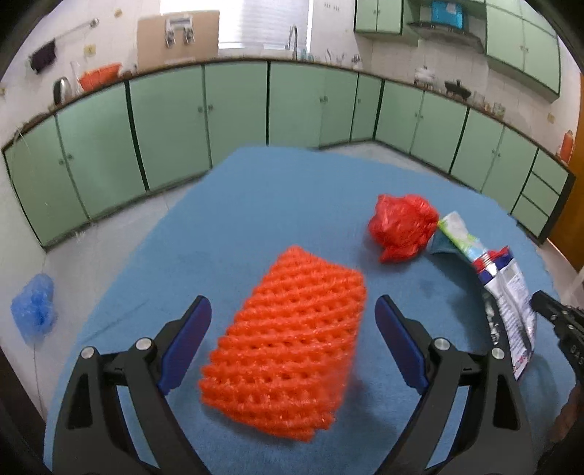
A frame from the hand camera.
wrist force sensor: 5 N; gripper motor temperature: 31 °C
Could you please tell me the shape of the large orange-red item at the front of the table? It is roughly rectangular, with soft, rounded edges.
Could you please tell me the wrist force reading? 5 N
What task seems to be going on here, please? Possibly picking up or tidying tabletop items.
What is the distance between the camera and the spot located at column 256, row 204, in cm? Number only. 26.4
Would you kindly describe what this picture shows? A two-fingered gripper is held over a blue-grey table with a folded orange-red item, a crumpled red item and a shiny packet on it, in a room lined with pale green cabinets.
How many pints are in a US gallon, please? There are 8 US pints in a US gallon.
